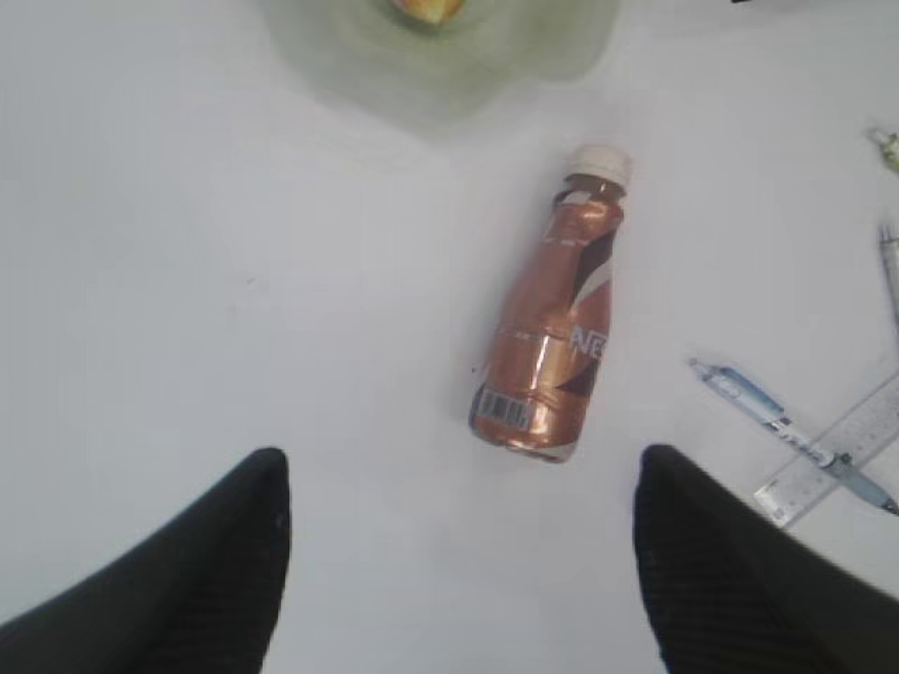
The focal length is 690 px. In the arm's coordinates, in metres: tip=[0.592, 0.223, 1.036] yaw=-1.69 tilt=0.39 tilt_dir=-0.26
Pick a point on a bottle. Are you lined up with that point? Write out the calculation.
Bottle: at (528, 407)
Where the gripper would land: (429, 380)
Error right in the image ≈ 0.047 m
Error up in the image ≈ -0.008 m
Image right, in the arm's axes = (cos(yaw), sin(yaw)) = (cos(-1.69), sin(-1.69)) = (-0.119, -0.993)
Image up, in the arm's axes = (-sin(yaw), cos(yaw)) = (0.993, -0.119)
Move = error right * image right + error up * image up = 0.047 * (-0.119, -0.993) + (-0.008) * (0.993, -0.119) = (-0.014, -0.046) m
Target = tip + move = (0.592, 0.223) + (-0.014, -0.046) = (0.578, 0.177) m
Distance to move = sqrt((-0.014)^2 + (-0.046)^2) = 0.048 m
Lined up (within 0.02 m)? 0.048 >= 0.02, so no
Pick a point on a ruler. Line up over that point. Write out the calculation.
Ruler: at (865, 431)
Where the gripper would land: (429, 380)
Error right in the image ≈ 0.248 m
Error up in the image ≈ -0.027 m
Image right, in the arm's axes = (cos(yaw), sin(yaw)) = (cos(-1.69), sin(-1.69)) = (-0.119, -0.993)
Image up, in the arm's axes = (-sin(yaw), cos(yaw)) = (0.993, -0.119)
Move = error right * image right + error up * image up = 0.248 * (-0.119, -0.993) + (-0.027) * (0.993, -0.119) = (-0.056, -0.243) m
Target = tip + move = (0.592, 0.223) + (-0.056, -0.243) = (0.536, -0.020) m
Distance to move = sqrt((-0.056)^2 + (-0.243)^2) = 0.249 m
Lined up already (within 0.02 m)? 0.249 >= 0.02, so no
